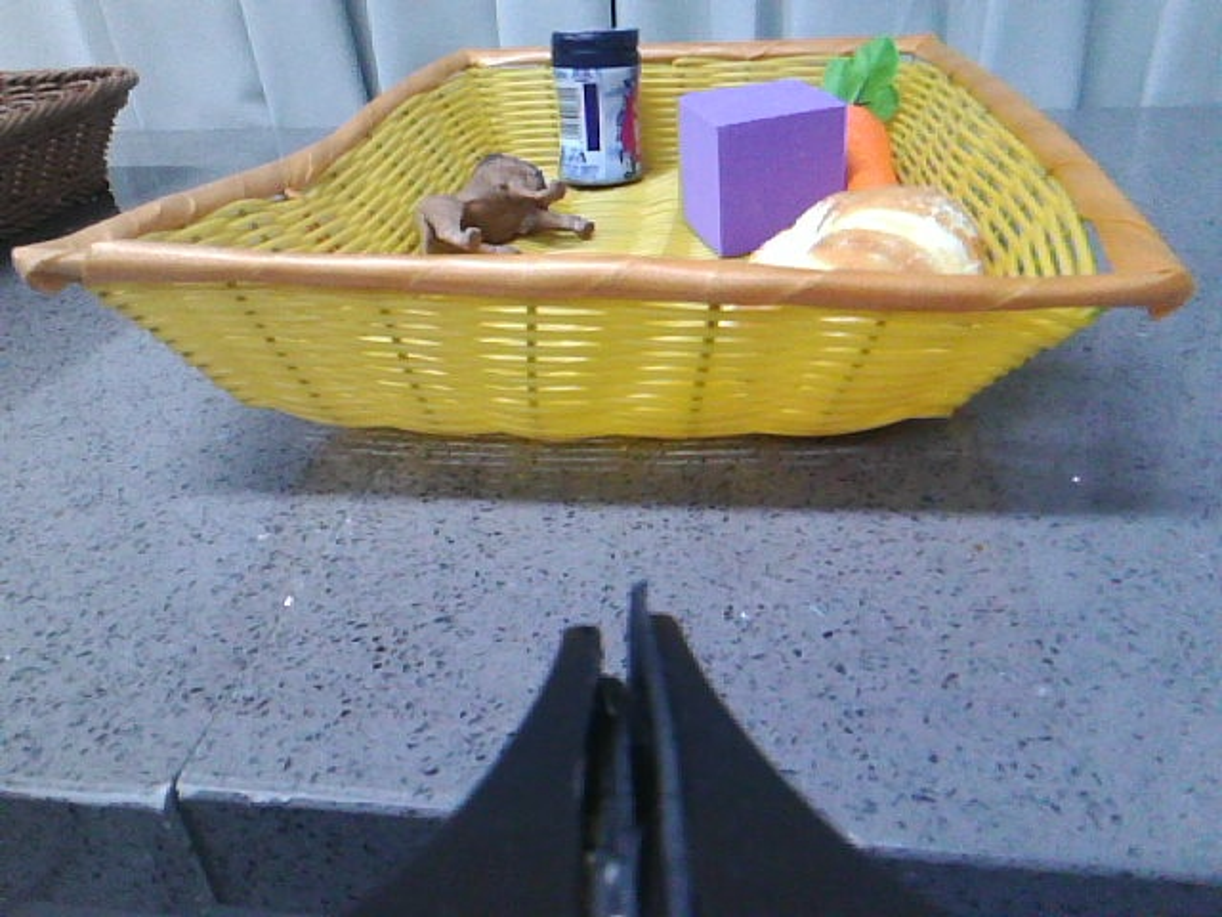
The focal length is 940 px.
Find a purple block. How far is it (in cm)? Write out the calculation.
Position in the image: (760, 148)
Edge pixels: (680, 170), (844, 164)
Size in pixels = sqrt((844 - 680)^2 + (170 - 164)^2) = 164 px
Physical size: about 7.6 cm
Distance = focal length * physical size / size in pixels = 940 * 7.6 / 164 = 43.6 cm
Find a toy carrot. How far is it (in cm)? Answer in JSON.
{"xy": [863, 77], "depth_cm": 50.9}
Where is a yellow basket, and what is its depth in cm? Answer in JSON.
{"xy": [281, 276], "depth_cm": 23.4}
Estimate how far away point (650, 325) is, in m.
0.24
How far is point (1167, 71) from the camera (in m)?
0.67
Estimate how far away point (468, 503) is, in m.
0.28
